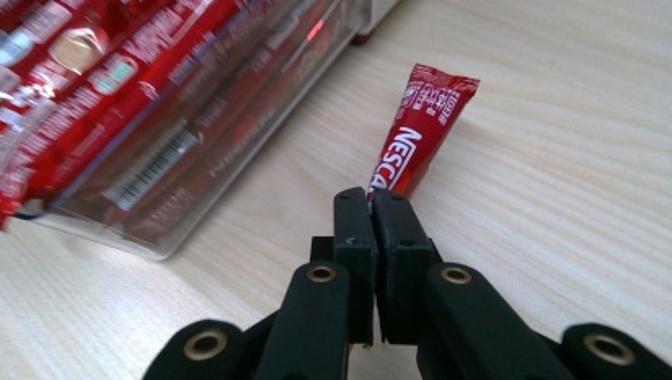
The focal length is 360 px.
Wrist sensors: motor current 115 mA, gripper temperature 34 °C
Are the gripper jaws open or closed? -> The jaws are closed or nearly closed, with only a thin gap between them.
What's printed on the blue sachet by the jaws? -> That sachet is red; it says Nescafe.
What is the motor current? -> 115 mA
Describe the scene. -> A black gripper is at a red Nescafe stick sachet on a pale wood-grain surface. To the upper left, a clear plastic container holds more stick packets, mostly red.
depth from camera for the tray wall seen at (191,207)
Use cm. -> Its depth is about 14.0 cm.
